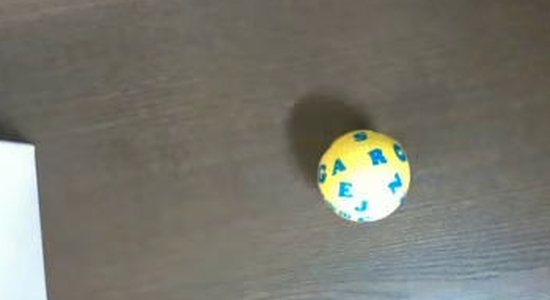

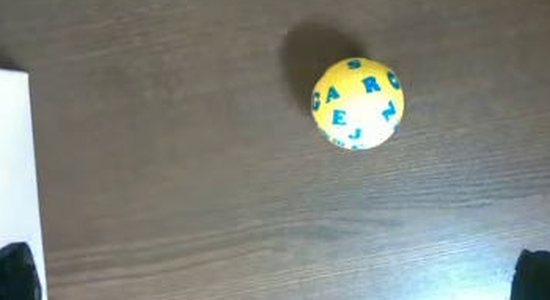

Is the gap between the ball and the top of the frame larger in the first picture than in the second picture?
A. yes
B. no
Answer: A.
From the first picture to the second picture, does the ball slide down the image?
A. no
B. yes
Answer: A.
